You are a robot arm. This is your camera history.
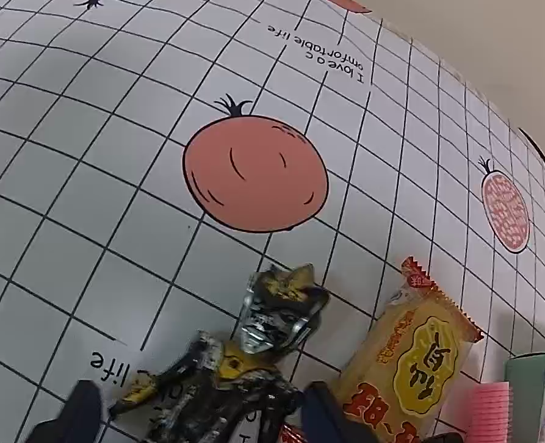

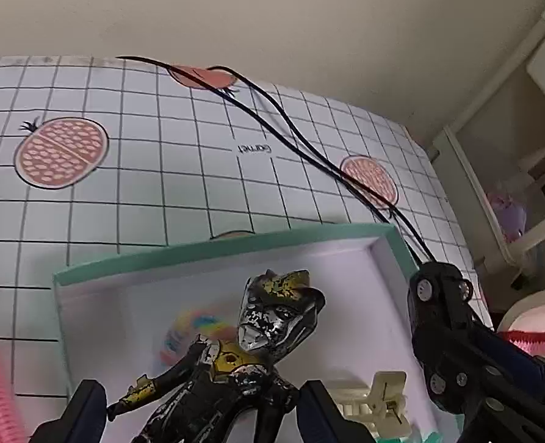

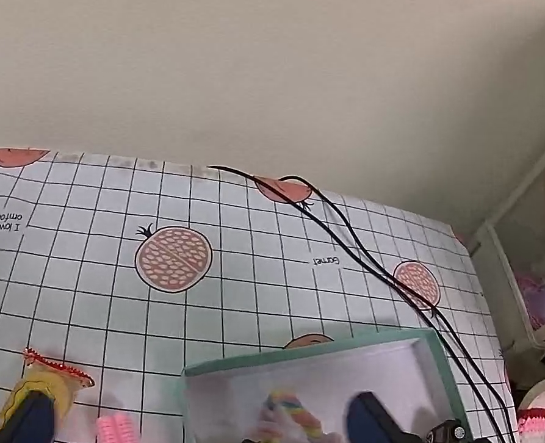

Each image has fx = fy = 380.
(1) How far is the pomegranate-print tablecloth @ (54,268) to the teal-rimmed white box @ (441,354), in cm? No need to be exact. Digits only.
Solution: 34
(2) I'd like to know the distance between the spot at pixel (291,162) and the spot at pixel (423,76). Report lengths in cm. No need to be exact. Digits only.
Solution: 20
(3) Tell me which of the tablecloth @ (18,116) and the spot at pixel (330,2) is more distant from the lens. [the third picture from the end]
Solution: spot at pixel (330,2)
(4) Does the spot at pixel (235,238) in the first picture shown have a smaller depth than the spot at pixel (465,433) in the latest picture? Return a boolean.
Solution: True
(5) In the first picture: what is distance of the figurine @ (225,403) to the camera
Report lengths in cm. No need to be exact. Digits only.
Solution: 10
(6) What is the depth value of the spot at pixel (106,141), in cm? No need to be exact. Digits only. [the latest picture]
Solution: 40
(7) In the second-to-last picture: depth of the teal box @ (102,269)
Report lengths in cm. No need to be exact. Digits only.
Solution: 17
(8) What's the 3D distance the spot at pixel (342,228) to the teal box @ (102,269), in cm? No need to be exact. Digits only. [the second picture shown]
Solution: 15
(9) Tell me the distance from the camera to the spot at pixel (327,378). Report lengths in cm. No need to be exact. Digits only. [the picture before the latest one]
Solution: 21
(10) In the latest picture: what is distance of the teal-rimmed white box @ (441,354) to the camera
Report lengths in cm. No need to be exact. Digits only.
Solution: 30
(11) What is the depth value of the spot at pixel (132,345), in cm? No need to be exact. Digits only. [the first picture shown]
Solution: 12
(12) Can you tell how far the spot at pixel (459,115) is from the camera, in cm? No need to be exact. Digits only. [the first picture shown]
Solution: 26
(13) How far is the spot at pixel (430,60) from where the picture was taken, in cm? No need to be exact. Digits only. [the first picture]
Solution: 28
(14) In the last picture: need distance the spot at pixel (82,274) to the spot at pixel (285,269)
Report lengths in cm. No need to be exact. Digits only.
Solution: 18
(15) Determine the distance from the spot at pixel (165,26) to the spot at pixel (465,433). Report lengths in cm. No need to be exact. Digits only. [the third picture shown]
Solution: 45
